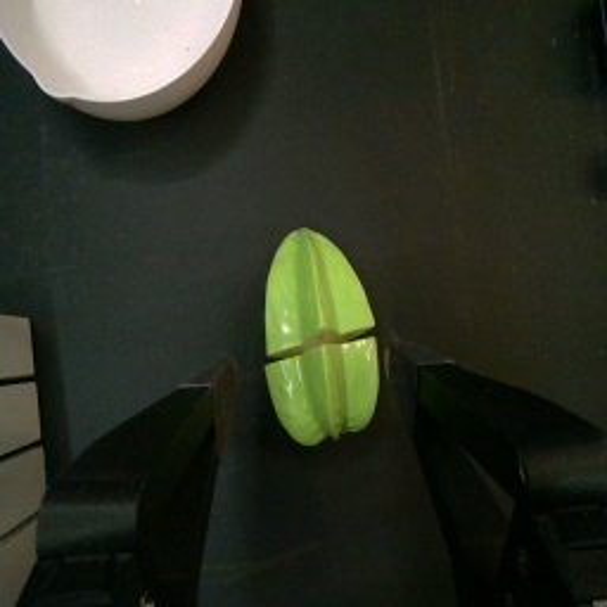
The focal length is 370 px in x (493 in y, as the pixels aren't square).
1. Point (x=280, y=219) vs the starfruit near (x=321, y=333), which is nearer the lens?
starfruit near (x=321, y=333)
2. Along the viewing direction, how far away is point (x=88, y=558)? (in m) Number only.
0.070
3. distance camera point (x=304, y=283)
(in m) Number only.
0.170
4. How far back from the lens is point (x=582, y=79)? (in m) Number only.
0.227
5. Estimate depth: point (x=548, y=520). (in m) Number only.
0.071
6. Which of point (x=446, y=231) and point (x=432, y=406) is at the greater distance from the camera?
point (x=446, y=231)
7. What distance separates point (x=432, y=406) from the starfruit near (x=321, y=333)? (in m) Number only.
0.062
